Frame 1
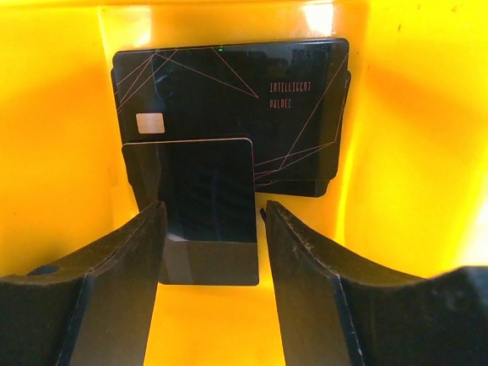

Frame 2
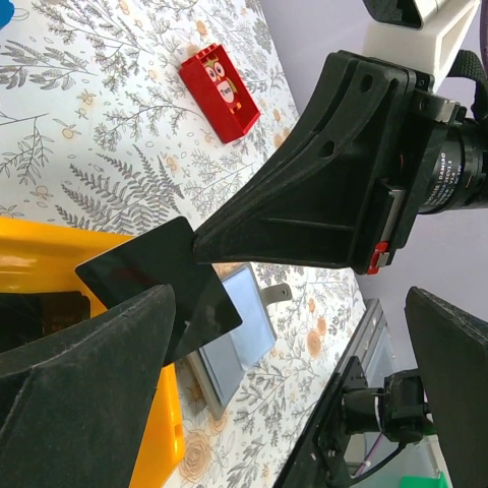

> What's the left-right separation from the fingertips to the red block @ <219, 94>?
Left 3.3 inches.
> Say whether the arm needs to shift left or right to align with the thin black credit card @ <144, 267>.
Left.
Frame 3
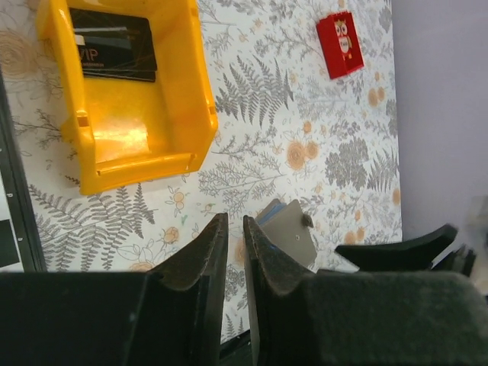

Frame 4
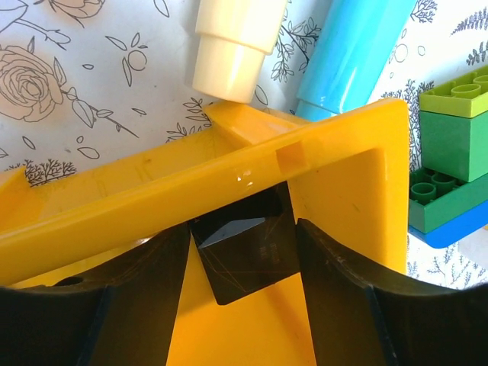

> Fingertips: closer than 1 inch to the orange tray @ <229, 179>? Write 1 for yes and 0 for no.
0
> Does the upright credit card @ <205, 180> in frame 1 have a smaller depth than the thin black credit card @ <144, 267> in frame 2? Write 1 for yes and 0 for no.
1
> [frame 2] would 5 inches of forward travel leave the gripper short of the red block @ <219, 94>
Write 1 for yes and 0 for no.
1
